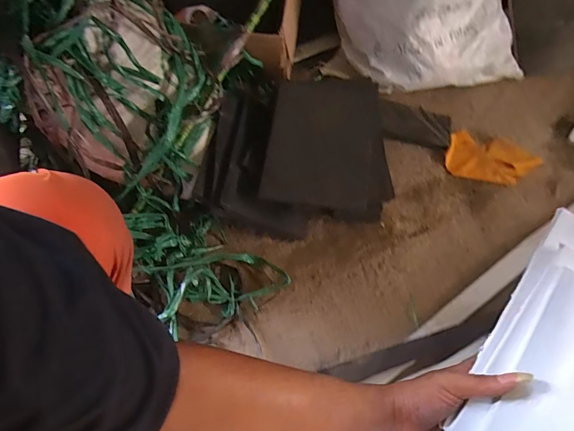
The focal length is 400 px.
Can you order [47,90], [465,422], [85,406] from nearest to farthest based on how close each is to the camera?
1. [85,406]
2. [465,422]
3. [47,90]

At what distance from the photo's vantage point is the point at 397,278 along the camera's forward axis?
2.562 feet

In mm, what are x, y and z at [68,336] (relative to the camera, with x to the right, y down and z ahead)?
(-141, 78, 249)

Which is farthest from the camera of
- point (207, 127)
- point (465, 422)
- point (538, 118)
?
point (538, 118)

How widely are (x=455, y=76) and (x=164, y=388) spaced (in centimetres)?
95.4

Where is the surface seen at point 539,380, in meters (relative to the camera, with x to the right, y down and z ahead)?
(0.237, 0.155, 0.385)

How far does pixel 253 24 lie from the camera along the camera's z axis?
783 mm

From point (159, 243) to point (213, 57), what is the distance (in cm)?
46.3

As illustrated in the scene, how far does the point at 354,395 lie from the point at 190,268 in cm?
39.2

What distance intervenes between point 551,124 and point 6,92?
45.27 inches

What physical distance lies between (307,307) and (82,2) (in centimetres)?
64.2

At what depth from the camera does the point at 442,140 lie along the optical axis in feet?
3.050

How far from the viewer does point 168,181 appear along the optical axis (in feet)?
2.433

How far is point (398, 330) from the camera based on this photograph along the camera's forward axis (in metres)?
0.730

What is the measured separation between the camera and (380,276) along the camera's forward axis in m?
0.780

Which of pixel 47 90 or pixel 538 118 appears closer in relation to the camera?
pixel 47 90

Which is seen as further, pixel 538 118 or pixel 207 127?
pixel 538 118

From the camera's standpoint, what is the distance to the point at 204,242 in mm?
769

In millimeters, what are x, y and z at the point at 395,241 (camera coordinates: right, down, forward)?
(219, 53, 812)

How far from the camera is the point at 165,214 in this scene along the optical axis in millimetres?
739

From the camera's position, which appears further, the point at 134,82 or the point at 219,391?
the point at 134,82

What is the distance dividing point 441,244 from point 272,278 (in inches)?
13.93

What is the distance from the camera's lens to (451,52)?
920mm
